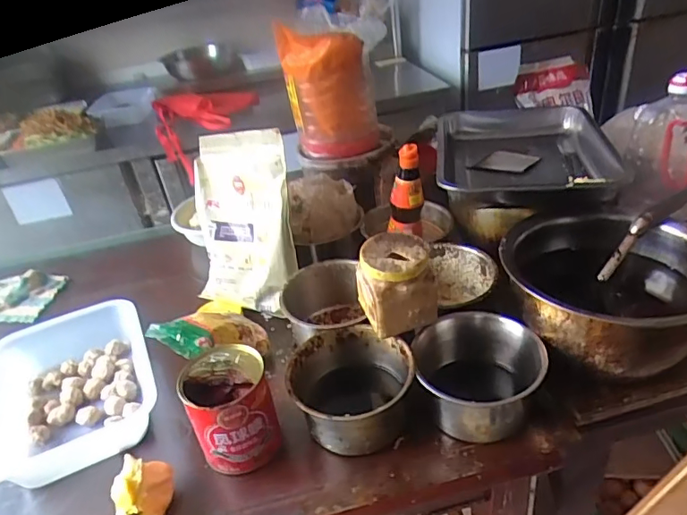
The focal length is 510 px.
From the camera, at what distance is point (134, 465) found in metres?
0.578

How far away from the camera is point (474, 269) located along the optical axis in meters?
0.799

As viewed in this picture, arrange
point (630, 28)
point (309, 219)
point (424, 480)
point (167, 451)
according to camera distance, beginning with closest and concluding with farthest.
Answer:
point (424, 480) < point (167, 451) < point (309, 219) < point (630, 28)

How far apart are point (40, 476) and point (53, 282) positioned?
47.9 cm

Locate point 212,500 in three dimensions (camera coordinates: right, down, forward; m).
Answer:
(-0.154, 0.285, 0.604)

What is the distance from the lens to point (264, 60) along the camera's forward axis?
71.88 inches

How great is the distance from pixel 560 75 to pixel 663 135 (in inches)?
14.49

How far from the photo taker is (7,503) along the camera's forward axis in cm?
62.8

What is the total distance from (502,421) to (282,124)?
1415 millimetres

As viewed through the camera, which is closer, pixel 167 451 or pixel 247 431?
pixel 247 431

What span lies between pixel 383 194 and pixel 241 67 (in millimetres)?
1202

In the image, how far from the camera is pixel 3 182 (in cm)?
155.4

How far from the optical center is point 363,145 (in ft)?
3.100

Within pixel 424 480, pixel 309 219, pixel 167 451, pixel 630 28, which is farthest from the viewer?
pixel 630 28

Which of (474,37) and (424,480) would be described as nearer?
(424,480)

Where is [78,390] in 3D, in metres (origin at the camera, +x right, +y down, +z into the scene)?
(-0.377, 0.189, 0.731)

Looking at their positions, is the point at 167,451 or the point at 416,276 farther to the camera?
the point at 167,451

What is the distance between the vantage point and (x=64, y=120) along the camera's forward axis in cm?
151.0

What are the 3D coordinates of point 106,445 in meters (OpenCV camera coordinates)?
(-0.301, 0.239, 0.653)

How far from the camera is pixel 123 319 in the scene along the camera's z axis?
831mm

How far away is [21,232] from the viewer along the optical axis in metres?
1.652

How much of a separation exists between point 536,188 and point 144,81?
6.007 feet
